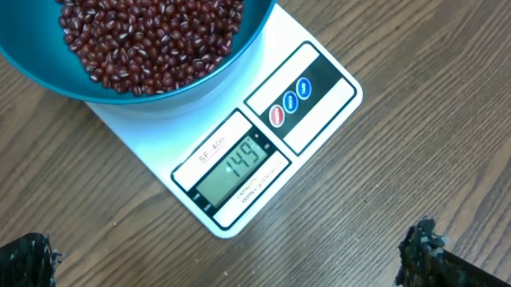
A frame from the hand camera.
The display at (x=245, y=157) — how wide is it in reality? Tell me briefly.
The display at (x=245, y=157): about 2.1 centimetres.

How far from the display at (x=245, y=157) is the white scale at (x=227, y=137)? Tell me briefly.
Estimated: 1.9 centimetres.

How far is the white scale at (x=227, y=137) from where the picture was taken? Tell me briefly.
I'd say 25.9 centimetres.

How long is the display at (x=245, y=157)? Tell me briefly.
Somewhere around 5.1 centimetres.

